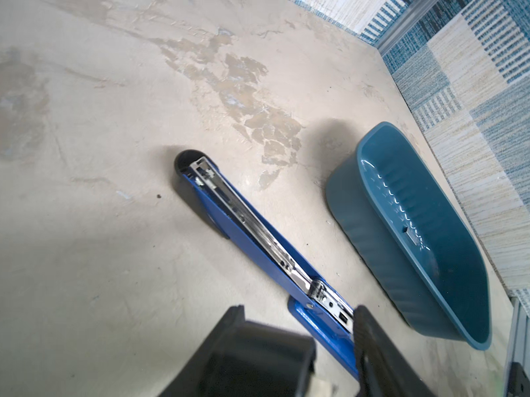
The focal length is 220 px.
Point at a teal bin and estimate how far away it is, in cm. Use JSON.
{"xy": [379, 184], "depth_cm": 34.8}
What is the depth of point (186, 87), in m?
0.214
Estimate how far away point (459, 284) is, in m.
0.311
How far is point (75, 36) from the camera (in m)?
0.172
